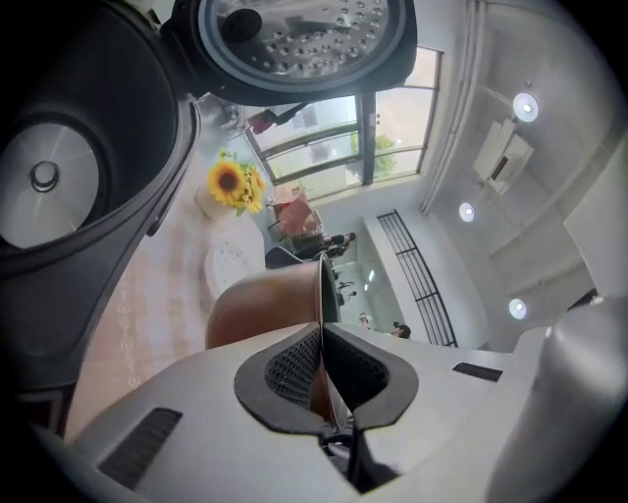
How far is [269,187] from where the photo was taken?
3.201 metres

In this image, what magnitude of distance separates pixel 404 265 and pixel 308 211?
11.233ft

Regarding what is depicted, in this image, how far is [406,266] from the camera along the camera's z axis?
4.105 meters

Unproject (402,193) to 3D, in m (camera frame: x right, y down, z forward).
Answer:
(2.692, -1.848, 4.277)

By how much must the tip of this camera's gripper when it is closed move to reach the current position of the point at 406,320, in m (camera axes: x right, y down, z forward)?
(2.296, 1.813, 3.281)

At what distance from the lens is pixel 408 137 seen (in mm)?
2929

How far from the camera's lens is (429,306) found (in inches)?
138.35

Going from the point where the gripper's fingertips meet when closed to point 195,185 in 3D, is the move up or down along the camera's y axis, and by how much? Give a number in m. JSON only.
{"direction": "up", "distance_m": 0.218}

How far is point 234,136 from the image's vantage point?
1.874 metres

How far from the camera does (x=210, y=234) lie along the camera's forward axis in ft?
1.058

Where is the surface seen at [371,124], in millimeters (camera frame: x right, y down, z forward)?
(1134, -2754, 2580)

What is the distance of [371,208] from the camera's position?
4701mm

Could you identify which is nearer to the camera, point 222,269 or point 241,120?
point 222,269

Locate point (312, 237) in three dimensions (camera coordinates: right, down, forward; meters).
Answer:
(-0.184, -0.349, 3.987)

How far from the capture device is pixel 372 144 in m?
3.032

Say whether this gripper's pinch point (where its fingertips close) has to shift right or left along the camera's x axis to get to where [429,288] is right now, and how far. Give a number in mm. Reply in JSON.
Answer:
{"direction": "right", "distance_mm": 3164}

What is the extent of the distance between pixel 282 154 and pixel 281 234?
1.802 metres

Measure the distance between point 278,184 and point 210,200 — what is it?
3668mm

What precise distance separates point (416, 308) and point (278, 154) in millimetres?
5165

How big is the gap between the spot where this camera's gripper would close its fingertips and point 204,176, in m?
0.474

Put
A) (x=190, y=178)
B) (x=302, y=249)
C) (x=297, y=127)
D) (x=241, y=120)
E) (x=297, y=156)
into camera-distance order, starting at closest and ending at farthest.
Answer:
(x=190, y=178), (x=241, y=120), (x=297, y=127), (x=297, y=156), (x=302, y=249)

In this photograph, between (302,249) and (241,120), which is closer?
(241,120)

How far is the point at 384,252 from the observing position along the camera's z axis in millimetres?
4336

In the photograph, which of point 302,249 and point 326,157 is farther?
point 302,249

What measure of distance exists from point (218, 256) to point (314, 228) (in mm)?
3145

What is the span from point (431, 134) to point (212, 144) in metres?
4.841

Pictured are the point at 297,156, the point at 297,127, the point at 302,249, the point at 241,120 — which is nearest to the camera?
the point at 241,120
